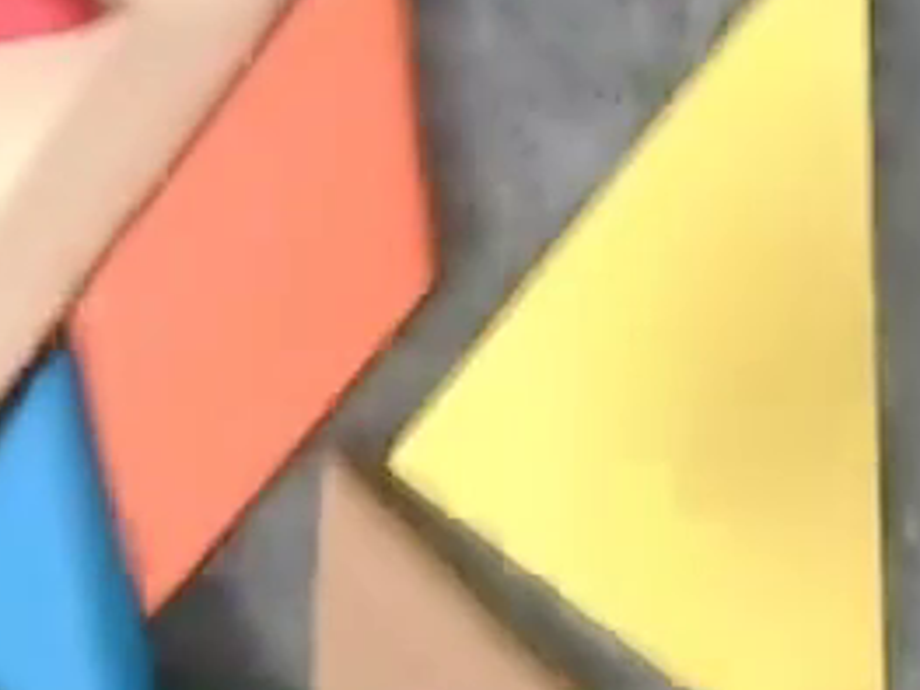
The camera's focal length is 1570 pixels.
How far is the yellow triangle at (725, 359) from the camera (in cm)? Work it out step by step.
Actual span ≈ 4.1 cm
Edges: (464, 365), (877, 357)
Span in pixels = sqrt((877 - 464)^2 + (365 - 357)^2) = 413 px
Depth = focal length * actual span / span in pixels = 1570 * 4.1 / 413 = 15.6 cm
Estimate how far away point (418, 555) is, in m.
0.169
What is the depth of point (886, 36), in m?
0.149
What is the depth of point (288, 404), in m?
0.158
